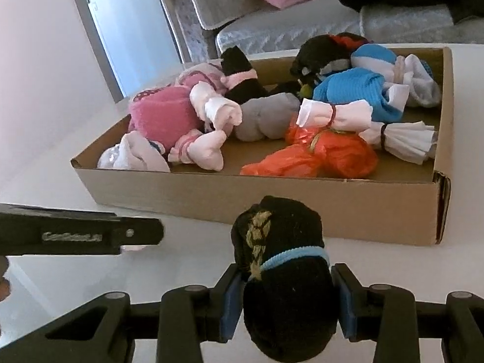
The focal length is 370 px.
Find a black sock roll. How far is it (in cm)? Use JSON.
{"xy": [281, 275], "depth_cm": 11.4}
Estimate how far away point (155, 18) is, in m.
2.015
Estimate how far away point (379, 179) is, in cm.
25.3
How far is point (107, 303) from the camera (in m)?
0.081
